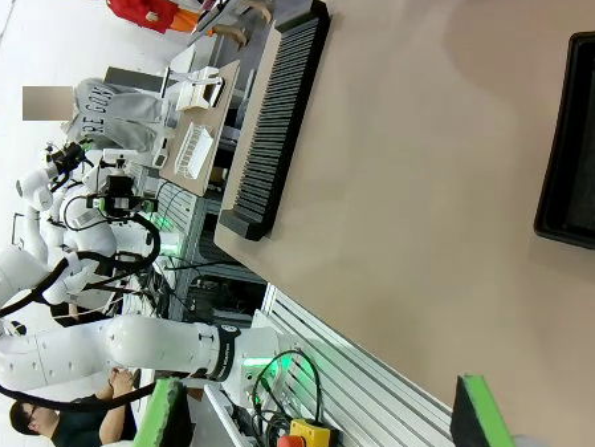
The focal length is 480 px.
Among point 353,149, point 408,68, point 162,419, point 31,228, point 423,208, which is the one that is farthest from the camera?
point 31,228

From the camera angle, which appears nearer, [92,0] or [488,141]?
[488,141]

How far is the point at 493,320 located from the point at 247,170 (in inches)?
27.65

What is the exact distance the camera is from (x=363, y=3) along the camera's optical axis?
30.50 inches

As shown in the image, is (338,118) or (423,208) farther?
(338,118)

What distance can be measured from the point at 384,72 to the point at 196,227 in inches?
59.41

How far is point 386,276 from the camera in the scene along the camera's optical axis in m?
0.58

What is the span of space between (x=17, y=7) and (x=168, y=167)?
314.7 centimetres

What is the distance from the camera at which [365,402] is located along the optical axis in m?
0.78

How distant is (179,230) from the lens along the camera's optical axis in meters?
2.15

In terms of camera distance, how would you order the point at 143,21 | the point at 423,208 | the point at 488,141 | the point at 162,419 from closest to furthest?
the point at 162,419
the point at 488,141
the point at 423,208
the point at 143,21

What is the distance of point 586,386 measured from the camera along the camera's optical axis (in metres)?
0.32

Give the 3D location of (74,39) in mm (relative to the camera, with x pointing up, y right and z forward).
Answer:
(1929, -2295, 4313)

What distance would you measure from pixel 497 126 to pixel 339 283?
0.31m

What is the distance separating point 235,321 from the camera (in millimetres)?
2251

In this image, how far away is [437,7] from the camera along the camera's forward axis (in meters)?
0.59

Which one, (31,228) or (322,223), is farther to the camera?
(31,228)

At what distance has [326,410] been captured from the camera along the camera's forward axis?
87.4 centimetres

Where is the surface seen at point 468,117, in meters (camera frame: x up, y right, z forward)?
(0.122, 0.192, 0.506)

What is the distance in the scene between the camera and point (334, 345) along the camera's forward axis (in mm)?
902

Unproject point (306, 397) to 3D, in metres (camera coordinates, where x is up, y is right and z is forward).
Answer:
(-0.358, 0.019, 0.939)

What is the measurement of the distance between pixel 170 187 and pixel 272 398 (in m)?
1.76

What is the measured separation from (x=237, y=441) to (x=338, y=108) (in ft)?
2.63
